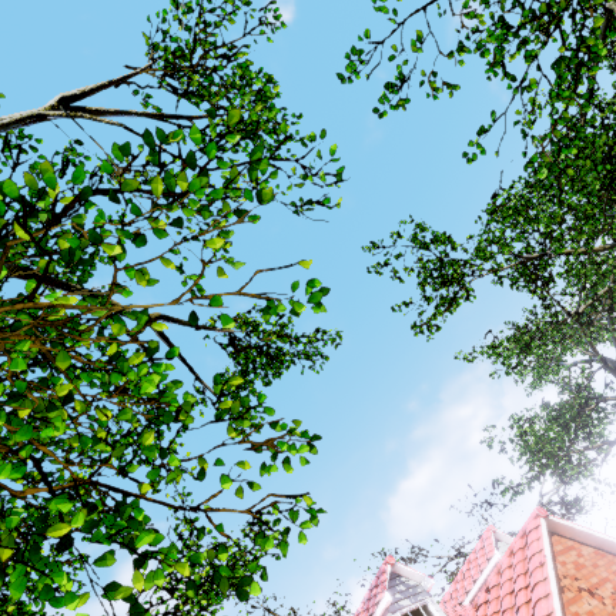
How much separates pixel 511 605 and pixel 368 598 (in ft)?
25.8

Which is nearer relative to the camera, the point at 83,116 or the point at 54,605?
the point at 54,605

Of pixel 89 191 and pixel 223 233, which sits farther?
pixel 223 233

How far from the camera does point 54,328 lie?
10.8ft

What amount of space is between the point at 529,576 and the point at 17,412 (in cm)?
836

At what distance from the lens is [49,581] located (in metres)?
2.92

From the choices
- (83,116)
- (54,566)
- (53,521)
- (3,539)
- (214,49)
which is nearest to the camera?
(3,539)

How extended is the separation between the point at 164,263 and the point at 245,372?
979 centimetres

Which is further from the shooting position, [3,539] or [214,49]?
[214,49]

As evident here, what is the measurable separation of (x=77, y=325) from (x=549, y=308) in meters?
27.0

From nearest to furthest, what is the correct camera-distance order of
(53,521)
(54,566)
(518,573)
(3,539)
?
(3,539) → (54,566) → (53,521) → (518,573)

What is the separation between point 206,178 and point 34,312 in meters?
1.85

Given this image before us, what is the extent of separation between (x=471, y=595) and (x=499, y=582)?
9.95 metres

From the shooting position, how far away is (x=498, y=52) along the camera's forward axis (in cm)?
623

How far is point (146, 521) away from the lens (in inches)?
143

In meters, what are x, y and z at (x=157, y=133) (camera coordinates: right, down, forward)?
(-1.08, -1.27, 3.69)

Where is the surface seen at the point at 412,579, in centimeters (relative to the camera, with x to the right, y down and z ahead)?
(353, 912, 1414)

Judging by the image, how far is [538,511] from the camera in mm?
8753

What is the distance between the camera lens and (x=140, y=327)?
4205 mm

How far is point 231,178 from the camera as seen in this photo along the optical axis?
401 centimetres

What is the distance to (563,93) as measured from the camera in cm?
616

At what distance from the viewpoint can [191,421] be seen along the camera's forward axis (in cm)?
394

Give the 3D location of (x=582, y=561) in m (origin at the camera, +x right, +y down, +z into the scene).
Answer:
(5.56, 5.13, 8.20)
